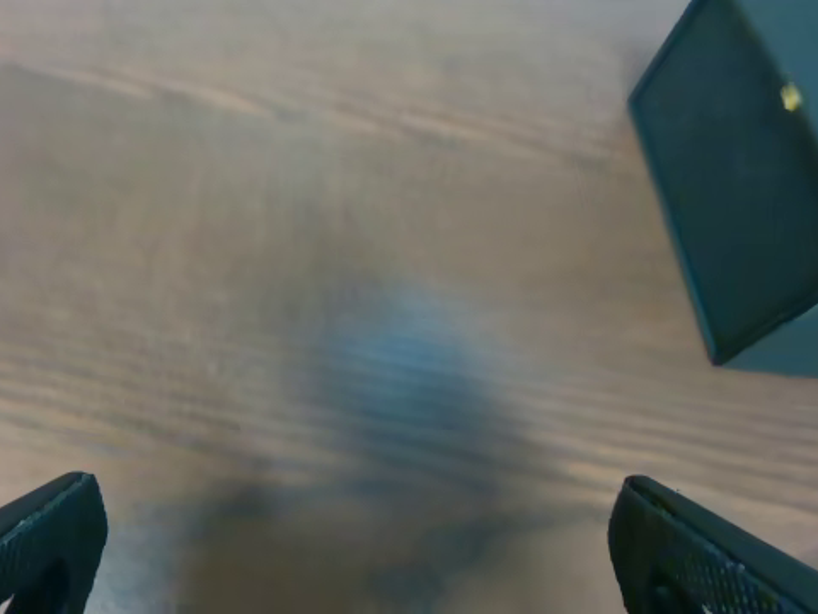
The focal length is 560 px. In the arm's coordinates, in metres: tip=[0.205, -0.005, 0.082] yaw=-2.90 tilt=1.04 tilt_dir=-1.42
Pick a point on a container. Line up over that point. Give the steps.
Container: at (767, 171)
Where the gripper would land: (303, 578)
Gap right in the image ≈ 0.175 m
Gap up in the image ≈ 0.146 m
Image right, in the arm's axes = (cos(yaw), sin(yaw)) = (cos(-2.90), sin(-2.90)) = (-0.971, -0.239)
Image up, in the arm's axes = (-sin(yaw), cos(yaw)) = (0.239, -0.971)
Move = gap right × image right + gap up × image up = 0.175 × (-0.971, -0.239) + 0.146 × (0.239, -0.971) = (-0.135, -0.184) m
Goal = tip + move = (0.205, -0.005) + (-0.135, -0.184) = (0.070, -0.189) m
Distance to move = √((-0.135)² + (-0.184)²) = 0.228 m
Lined up before moving (within 0.02 m)? 0.228 ≥ 0.02, so no
